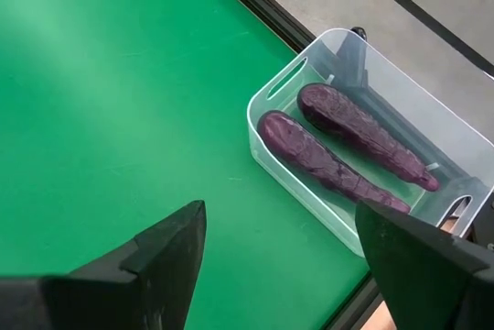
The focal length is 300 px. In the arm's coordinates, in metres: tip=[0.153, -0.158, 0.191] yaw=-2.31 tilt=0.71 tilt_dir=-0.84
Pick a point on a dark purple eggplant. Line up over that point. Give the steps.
Dark purple eggplant: pixel (331, 111)
Going straight down, the gripper lands at: (242, 250)
Offset right in the image ≈ 0.085 m
Offset up in the image ≈ 0.131 m
Image right, in the arm's axes = (cos(yaw), sin(yaw)) = (cos(-2.31), sin(-2.31)) = (-0.674, -0.739)
Image up, in the arm's axes = (-sin(yaw), cos(yaw)) = (0.739, -0.674)
Move = offset right × image right + offset up × image up = 0.085 × (-0.674, -0.739) + 0.131 × (0.739, -0.674) = (0.040, -0.151) m
Goal = tip + move = (0.153, -0.158) + (0.040, -0.151) = (0.193, -0.309) m
Length of the move = √(0.040² + (-0.151)²) = 0.156 m
Lined up already (within 0.02 m)? 0.156 ≥ 0.02, so no
